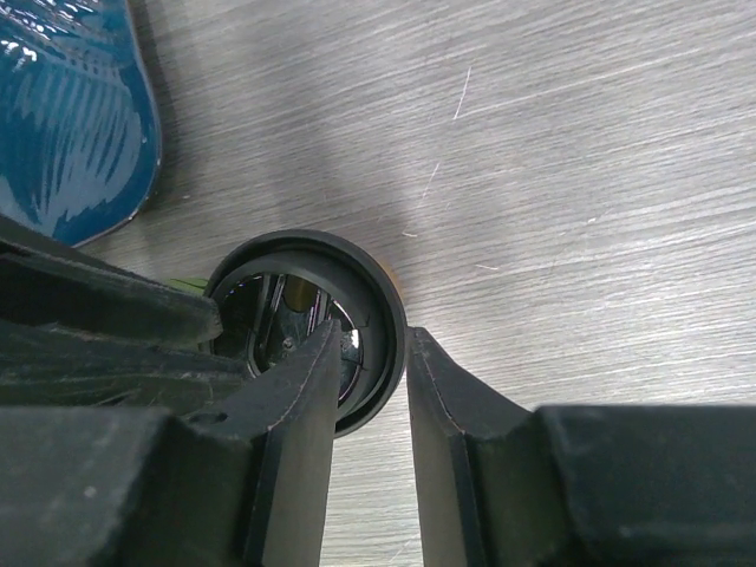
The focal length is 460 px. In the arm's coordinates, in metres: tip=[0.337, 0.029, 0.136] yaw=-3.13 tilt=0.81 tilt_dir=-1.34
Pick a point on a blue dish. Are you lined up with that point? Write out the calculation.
Blue dish: pixel (79, 123)
Going straight down, the gripper lands at: (386, 326)
Offset right in the picture ~ -0.212 m
Offset up in the picture ~ 0.102 m
Picture right, in the arm's axes = (cos(yaw), sin(yaw)) = (cos(-3.13), sin(-3.13)) = (-1.000, -0.012)
Picture up, in the arm's axes = (-sin(yaw), cos(yaw)) = (0.012, -1.000)
Move = offset right * picture right + offset up * picture up = -0.212 * (-1.000, -0.012) + 0.102 * (0.012, -1.000) = (0.213, -0.099) m
New position = tip + move = (0.337, 0.029) + (0.213, -0.099) = (0.550, -0.070) m
Length of the move = sqrt(0.213**2 + (-0.099)**2) = 0.235 m
Lined up (within 0.02 m)? 0.235 >= 0.02, so no
